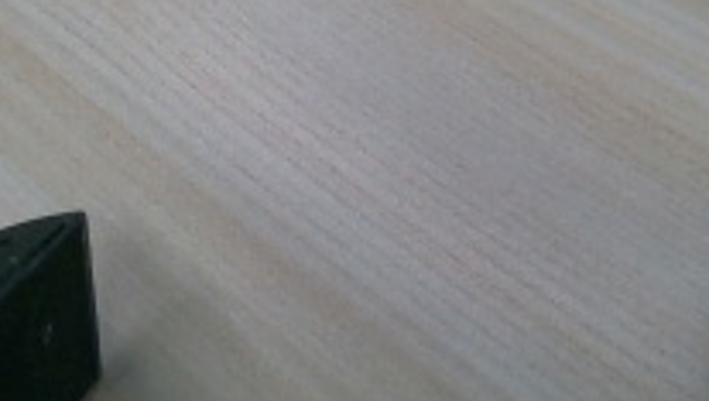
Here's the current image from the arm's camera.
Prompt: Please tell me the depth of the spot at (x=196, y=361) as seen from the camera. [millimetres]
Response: ~98 millimetres

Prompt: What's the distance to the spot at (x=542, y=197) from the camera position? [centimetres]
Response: ~10.7 centimetres

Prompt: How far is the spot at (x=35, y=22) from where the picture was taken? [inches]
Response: ~4.9 inches

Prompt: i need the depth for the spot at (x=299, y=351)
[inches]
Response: ~3.9 inches

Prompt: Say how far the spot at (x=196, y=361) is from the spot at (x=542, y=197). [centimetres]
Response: ~5.3 centimetres

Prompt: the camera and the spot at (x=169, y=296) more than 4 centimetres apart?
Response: Yes

